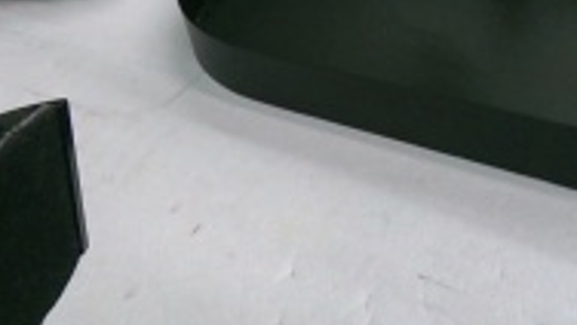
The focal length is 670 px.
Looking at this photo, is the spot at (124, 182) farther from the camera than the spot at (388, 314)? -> Yes
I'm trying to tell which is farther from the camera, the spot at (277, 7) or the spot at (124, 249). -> I think the spot at (277, 7).
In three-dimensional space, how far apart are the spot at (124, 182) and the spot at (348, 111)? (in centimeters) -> My estimate is 9.4 centimeters.
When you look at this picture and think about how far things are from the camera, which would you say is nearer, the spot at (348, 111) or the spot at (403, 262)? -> The spot at (403, 262), I think.
